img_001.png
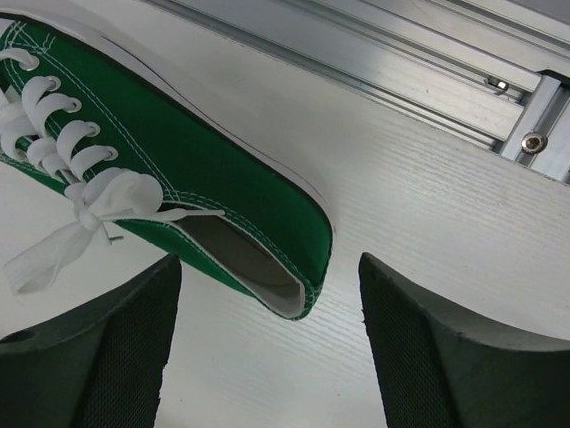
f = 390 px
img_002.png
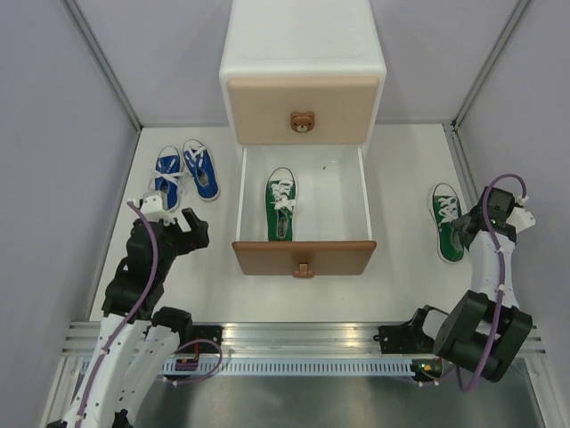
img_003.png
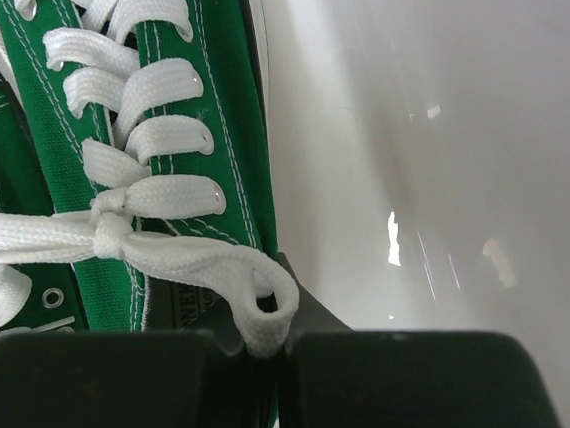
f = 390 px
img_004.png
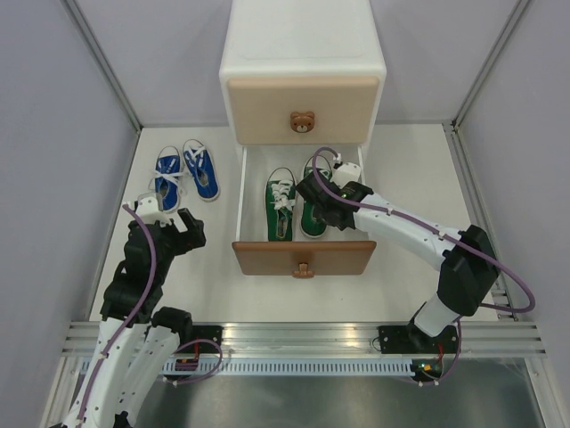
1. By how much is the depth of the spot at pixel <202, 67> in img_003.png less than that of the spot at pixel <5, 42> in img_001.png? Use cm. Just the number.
7.7
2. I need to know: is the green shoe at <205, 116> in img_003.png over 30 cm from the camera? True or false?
False
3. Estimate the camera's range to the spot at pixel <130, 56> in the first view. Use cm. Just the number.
22.4
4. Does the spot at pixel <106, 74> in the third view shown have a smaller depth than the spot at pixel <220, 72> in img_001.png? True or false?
True
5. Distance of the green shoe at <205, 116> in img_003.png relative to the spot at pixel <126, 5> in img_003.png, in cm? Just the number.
4.0
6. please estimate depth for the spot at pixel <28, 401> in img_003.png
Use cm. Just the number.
3.1
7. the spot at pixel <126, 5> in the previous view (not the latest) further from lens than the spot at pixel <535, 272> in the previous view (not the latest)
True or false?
False
